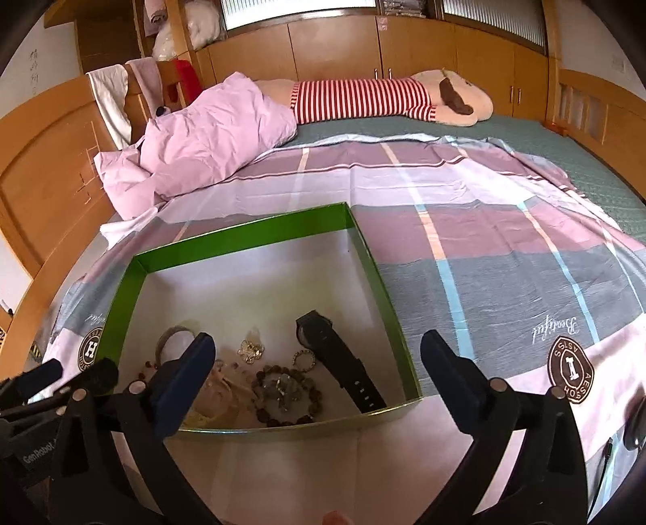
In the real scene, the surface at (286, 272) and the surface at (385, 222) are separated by 0.15m, point to point.
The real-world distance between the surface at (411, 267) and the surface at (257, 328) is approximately 0.18m.
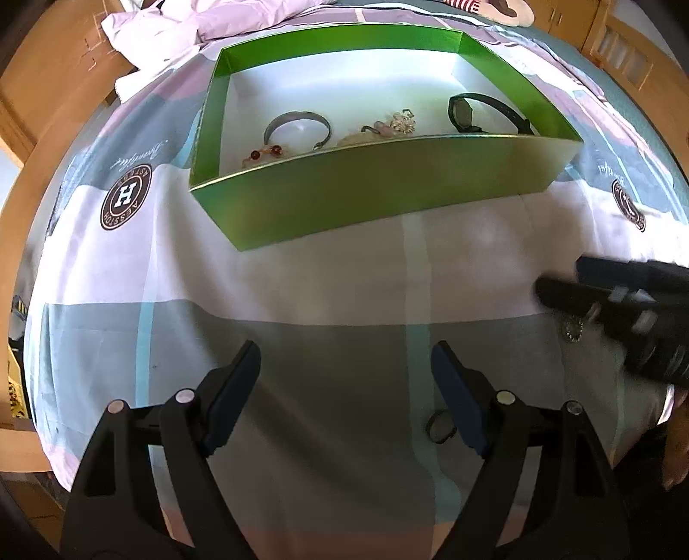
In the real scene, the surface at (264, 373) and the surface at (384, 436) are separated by 0.08m, point to point.
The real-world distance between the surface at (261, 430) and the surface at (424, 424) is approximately 0.10m.
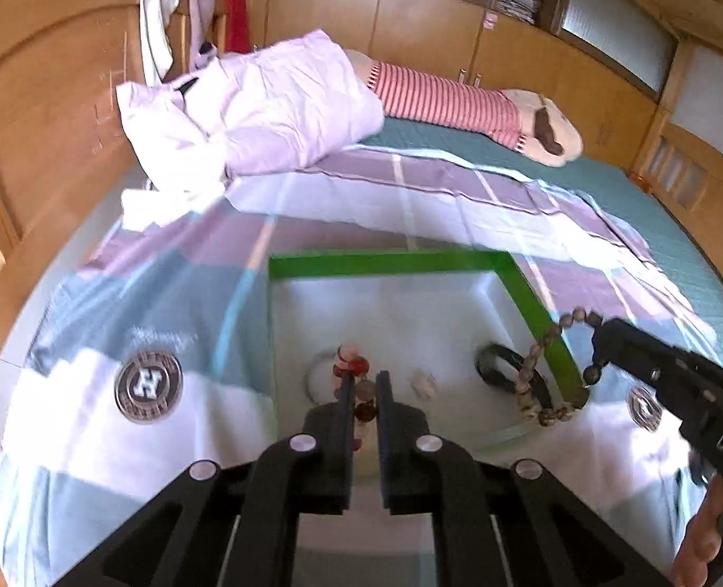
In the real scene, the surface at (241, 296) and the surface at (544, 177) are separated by 0.84m, point to point.
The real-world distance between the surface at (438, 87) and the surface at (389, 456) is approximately 1.05m.
